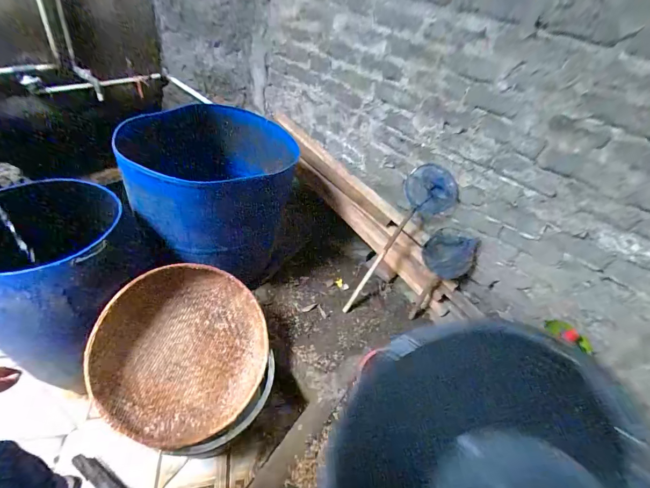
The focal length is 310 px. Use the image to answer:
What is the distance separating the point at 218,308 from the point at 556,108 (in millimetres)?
1389

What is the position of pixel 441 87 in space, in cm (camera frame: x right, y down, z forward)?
(45.6, -61.4, 121.8)

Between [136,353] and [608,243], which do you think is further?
[608,243]

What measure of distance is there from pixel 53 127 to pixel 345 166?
145.6cm

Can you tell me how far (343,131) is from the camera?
1.541 metres

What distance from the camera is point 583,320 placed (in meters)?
1.271

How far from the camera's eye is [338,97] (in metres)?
1.480

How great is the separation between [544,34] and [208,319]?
1448 millimetres

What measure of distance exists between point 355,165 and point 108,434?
5.093ft

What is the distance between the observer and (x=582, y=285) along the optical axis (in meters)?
1.227

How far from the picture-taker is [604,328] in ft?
4.055

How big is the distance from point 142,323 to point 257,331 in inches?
15.37

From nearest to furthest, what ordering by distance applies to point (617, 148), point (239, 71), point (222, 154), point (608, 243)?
point (617, 148) < point (608, 243) < point (222, 154) < point (239, 71)

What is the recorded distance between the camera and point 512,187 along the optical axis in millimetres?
1211

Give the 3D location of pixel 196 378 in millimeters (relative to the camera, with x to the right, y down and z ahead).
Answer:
(-446, 465, 1077)

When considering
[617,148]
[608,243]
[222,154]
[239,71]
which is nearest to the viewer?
[617,148]

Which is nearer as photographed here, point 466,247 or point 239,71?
point 466,247

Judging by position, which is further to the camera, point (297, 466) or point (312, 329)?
point (312, 329)

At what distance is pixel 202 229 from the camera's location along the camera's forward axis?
130.3 centimetres

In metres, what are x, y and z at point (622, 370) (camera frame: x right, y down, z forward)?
(1.200, 0.511, 1.254)

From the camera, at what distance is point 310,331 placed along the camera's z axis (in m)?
1.432

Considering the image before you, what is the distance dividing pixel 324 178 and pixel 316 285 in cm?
59.9

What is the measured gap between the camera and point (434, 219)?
4.837 ft
